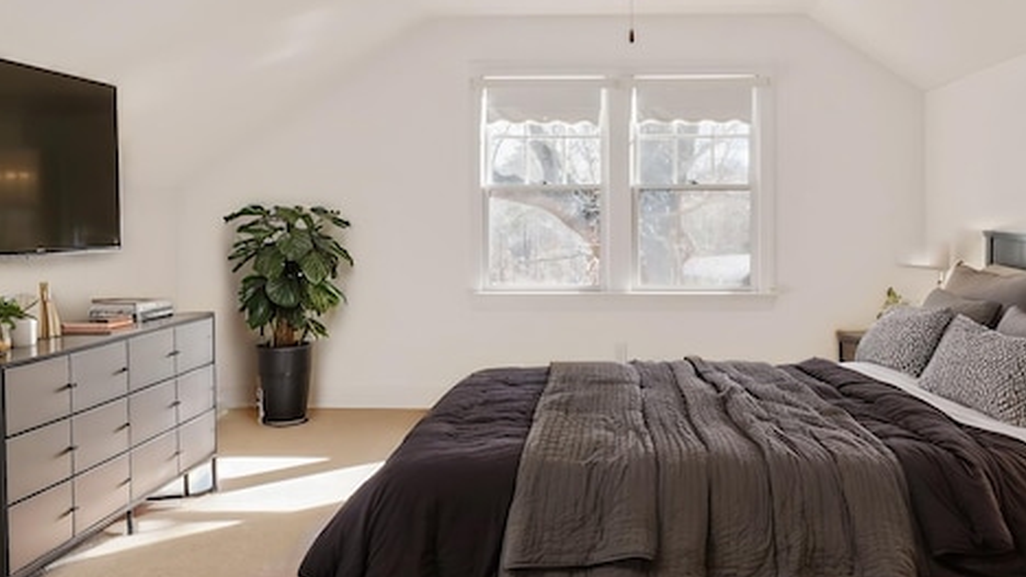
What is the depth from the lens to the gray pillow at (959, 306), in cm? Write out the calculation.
Opposite edges: (927, 296), (1000, 317)
True size across the view ≈ 32.4 cm
Size in pixels = √((1000 - 927)² + (317 - 296)²) = 76 px
Focal length ≈ 930 px
Depth = focal length · true size / size in pixels = 930 · 32.4 / 76 = 396.5 cm
